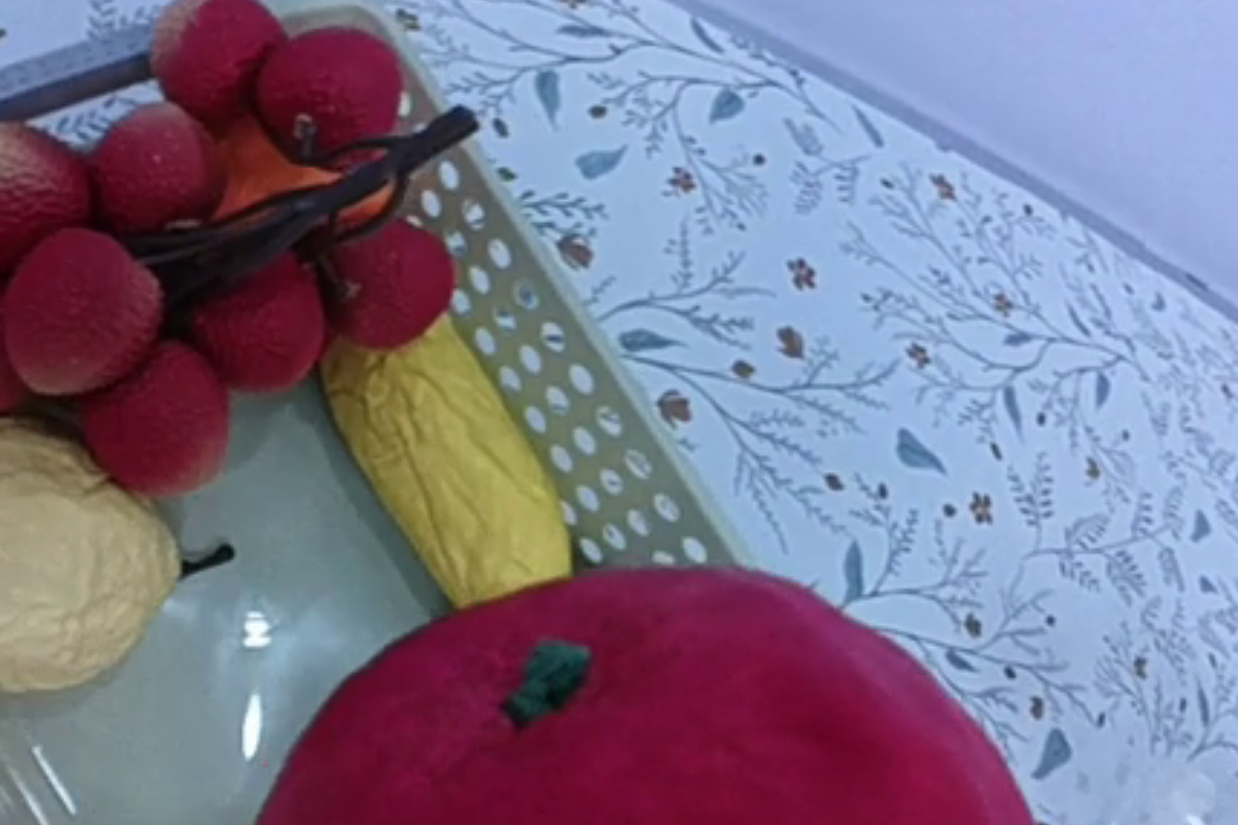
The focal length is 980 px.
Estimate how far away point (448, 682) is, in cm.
7.3
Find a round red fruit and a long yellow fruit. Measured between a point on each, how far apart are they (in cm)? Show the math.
Round red fruit: at (79, 312), depth ≈ 18.7 cm
Long yellow fruit: at (419, 413), depth ≈ 28.4 cm
Gap in the image plane ≈ 6.0 cm
Depth gap = 28.4 − 18.7 = 9.7 cm
Total distance = √(gap in the image plane² + depth gap²) = √(6.0² + 9.7²) = 11.4 cm
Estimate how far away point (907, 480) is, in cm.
43.5
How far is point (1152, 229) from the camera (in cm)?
65.8
